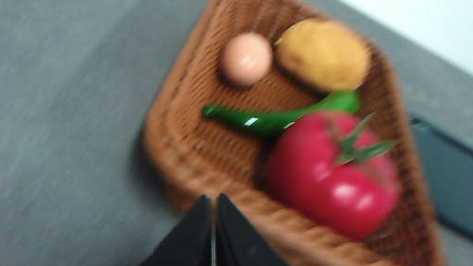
Input: Measuring in pixels up from the bottom edge of the photo, is the tomato @ 330,169 at a greater height than the green pepper @ 257,124?
Output: No.
Input: After a quarter turn to the right, which edge would the brown wicker basket @ 377,262 be closer to, the bottom or top?
Output: Bottom.
Input: Seen through the back of a slide of this image, which side holds the brown wicker basket @ 377,262, right or left?
Output: Left.
